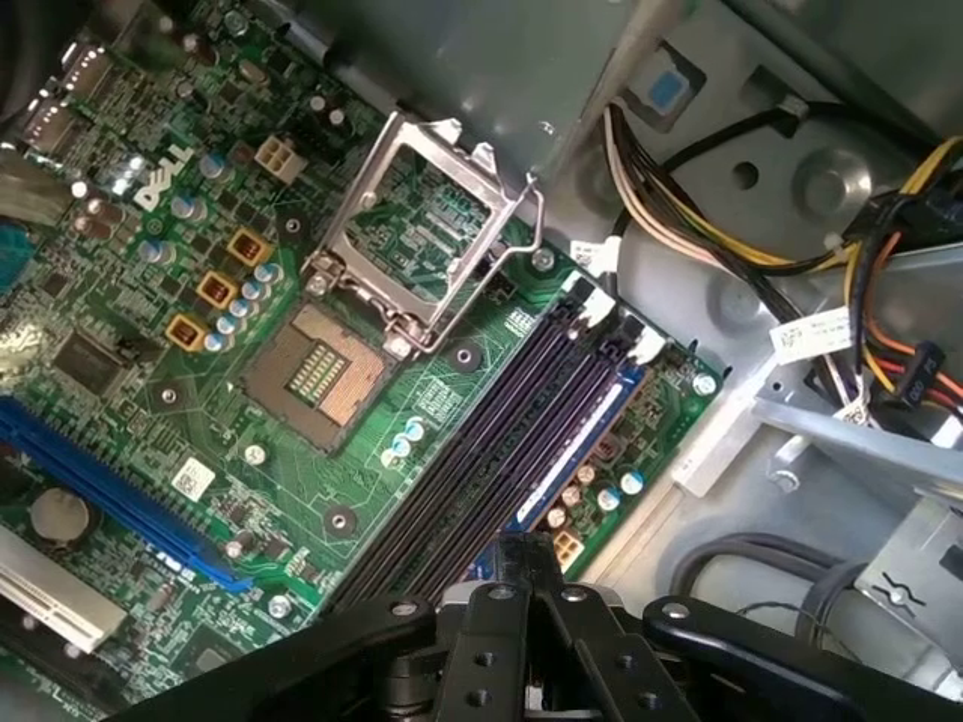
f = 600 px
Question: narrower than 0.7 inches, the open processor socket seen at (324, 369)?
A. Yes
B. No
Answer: B

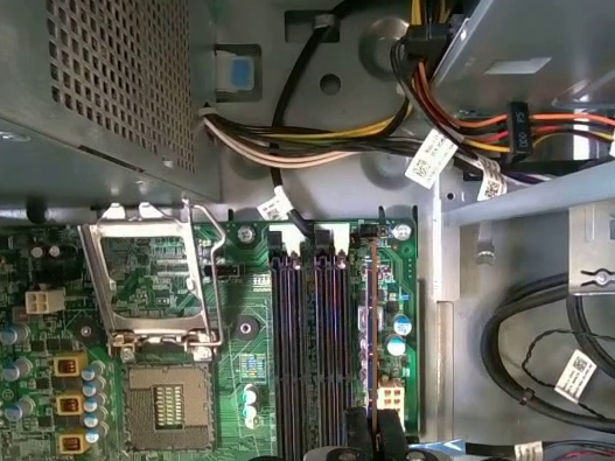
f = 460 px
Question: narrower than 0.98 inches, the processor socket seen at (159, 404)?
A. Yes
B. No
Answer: B

